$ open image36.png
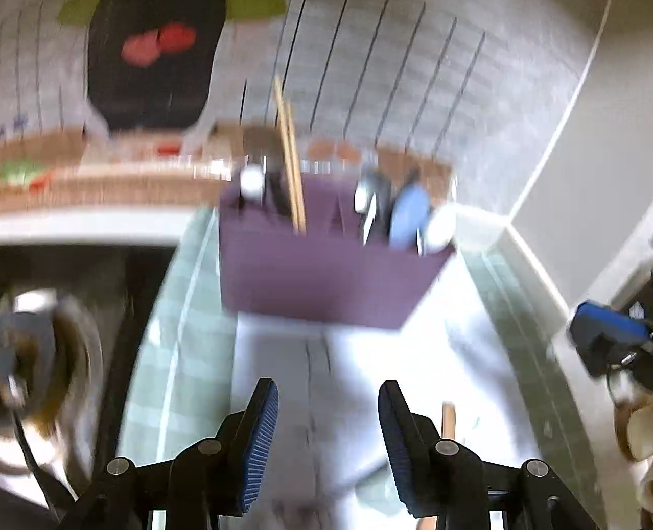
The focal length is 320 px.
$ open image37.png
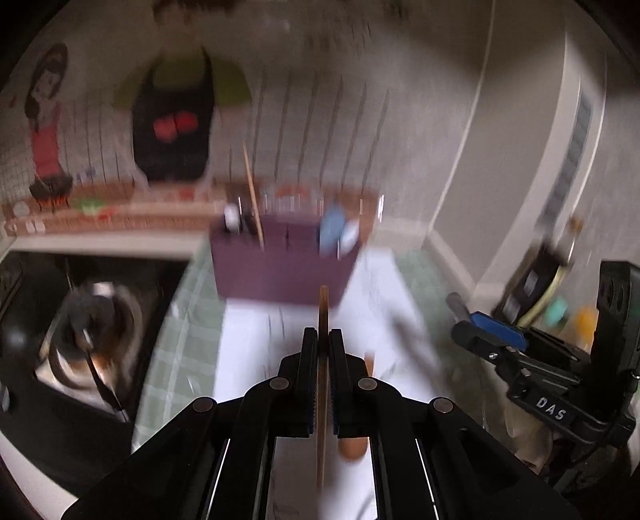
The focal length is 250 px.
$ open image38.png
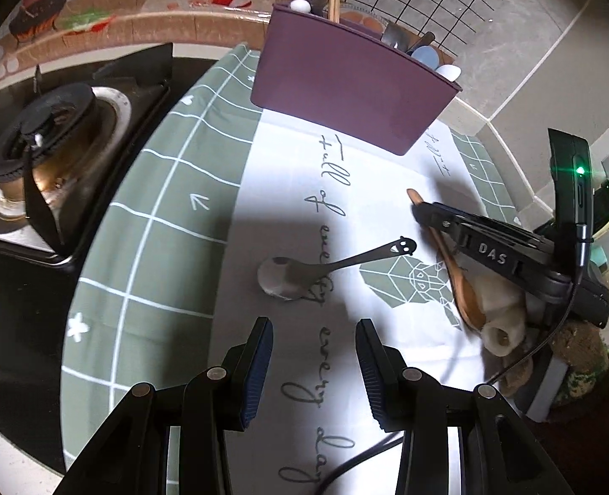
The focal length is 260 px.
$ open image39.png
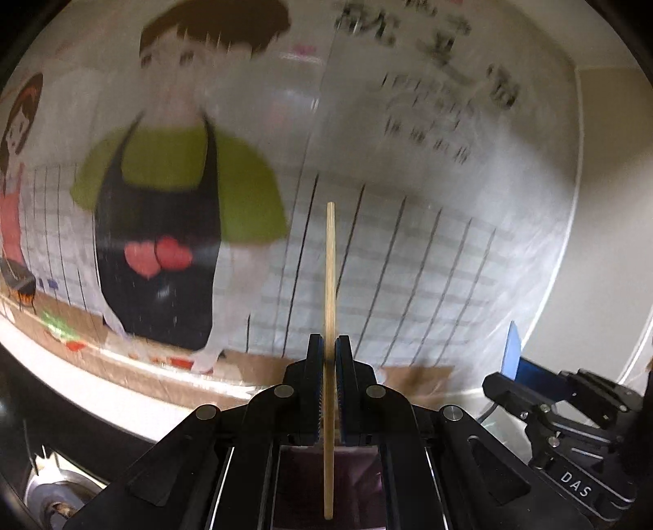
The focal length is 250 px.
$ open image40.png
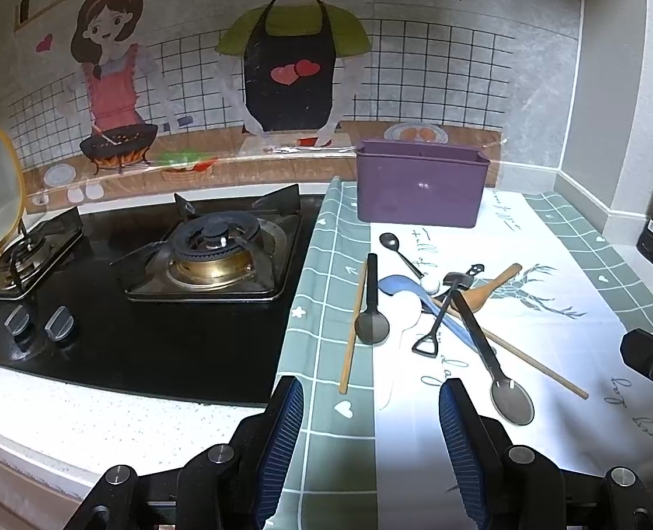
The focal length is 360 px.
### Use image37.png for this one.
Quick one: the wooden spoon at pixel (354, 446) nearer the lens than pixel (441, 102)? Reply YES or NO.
YES

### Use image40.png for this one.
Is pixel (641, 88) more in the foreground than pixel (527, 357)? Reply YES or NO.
NO

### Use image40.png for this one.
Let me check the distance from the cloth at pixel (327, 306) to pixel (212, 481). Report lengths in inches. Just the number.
11.6

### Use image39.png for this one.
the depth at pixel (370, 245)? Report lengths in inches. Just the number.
9.1

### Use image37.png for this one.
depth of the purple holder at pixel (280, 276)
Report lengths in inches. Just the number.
12.0

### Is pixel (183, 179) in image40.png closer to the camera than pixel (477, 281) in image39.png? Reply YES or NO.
NO

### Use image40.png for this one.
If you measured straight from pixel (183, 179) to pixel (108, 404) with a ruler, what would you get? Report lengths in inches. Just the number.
20.3

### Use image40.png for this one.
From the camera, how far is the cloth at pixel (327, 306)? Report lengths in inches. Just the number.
14.1

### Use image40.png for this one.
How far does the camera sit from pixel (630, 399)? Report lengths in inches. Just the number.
9.0

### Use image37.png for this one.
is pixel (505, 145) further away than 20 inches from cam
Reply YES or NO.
NO

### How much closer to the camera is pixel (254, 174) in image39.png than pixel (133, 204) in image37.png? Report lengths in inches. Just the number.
7.2

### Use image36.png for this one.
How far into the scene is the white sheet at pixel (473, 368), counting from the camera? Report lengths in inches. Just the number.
11.6

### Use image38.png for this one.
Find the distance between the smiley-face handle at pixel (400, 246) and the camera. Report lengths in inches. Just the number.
7.9

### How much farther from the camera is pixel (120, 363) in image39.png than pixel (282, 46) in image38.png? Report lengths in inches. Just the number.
2.9

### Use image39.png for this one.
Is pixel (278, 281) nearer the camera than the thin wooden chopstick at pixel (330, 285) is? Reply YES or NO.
NO

